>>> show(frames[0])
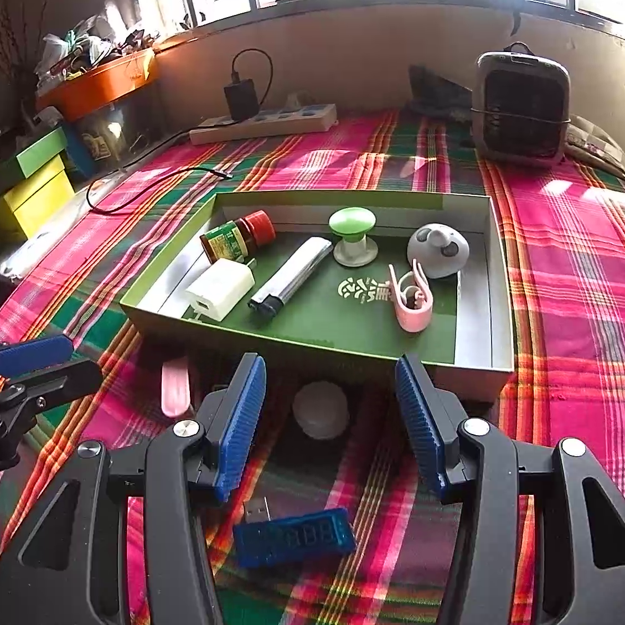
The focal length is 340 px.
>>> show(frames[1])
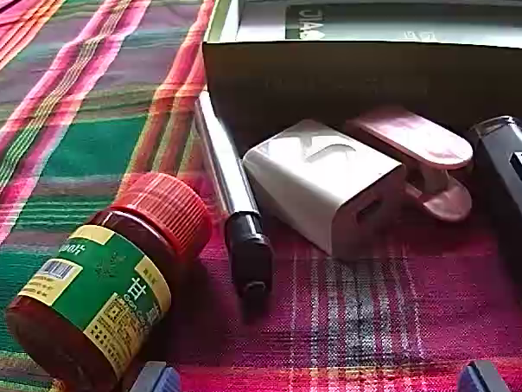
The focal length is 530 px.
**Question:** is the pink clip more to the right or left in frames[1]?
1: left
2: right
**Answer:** 2

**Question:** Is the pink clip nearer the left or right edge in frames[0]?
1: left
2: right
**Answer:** 1

